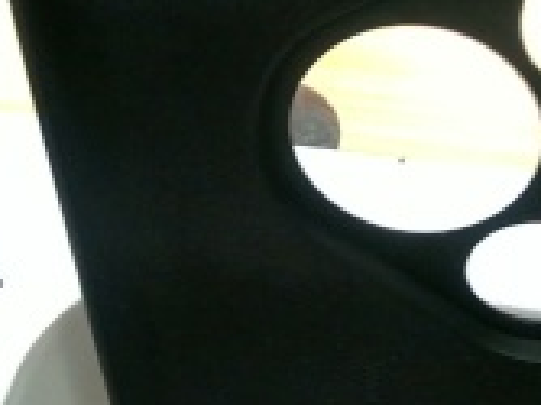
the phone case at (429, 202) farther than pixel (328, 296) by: 0.124 m
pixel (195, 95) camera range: 0.076 m
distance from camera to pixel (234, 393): 0.104 m
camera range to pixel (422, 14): 0.068 m
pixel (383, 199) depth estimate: 0.217 m
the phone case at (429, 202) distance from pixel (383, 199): 0.014 m
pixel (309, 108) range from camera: 0.269 m
